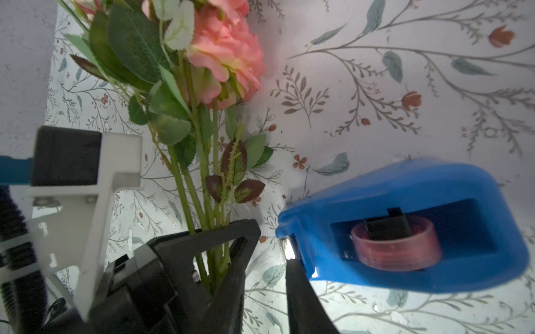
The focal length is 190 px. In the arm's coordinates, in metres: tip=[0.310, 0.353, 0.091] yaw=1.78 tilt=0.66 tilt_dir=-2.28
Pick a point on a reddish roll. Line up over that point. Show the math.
Reddish roll: at (396, 246)
Spot straight below the gripper: (287, 247)
Gap right in the image ≈ 0.058 m
Gap up in the image ≈ 0.014 m
Image right, in the arm's axes = (cos(yaw), sin(yaw)) = (cos(1.78), sin(1.78)) = (-0.208, 0.978)
Image up, in the arm's axes = (-sin(yaw), cos(yaw)) = (-0.978, -0.208)
Move = gap right × image right + gap up × image up = 0.058 × (-0.208, 0.978) + 0.014 × (-0.978, -0.208) = (-0.026, 0.054) m
Goal = tip + move = (0.310, 0.353) + (-0.026, 0.054) = (0.284, 0.407) m
Distance to move = √((-0.026)² + 0.054²) = 0.060 m
Lined up to begin with (within 0.02 m)? 0.060 ≥ 0.02, so no
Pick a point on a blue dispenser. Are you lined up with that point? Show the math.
Blue dispenser: at (406, 225)
Spot straight below the gripper: (287, 247)
Gap right in the image ≈ 0.062 m
Gap up in the image ≈ 0.023 m
Image right, in the arm's axes = (cos(yaw), sin(yaw)) = (cos(1.78), sin(1.78)) = (-0.208, 0.978)
Image up, in the arm's axes = (-sin(yaw), cos(yaw)) = (-0.978, -0.208)
Move = gap right × image right + gap up × image up = 0.062 × (-0.208, 0.978) + 0.023 × (-0.978, -0.208) = (-0.035, 0.056) m
Goal = tip + move = (0.310, 0.353) + (-0.035, 0.056) = (0.275, 0.409) m
Distance to move = √((-0.035)² + 0.056²) = 0.066 m
Lined up (within 0.02 m)? 0.066 ≥ 0.02, so no
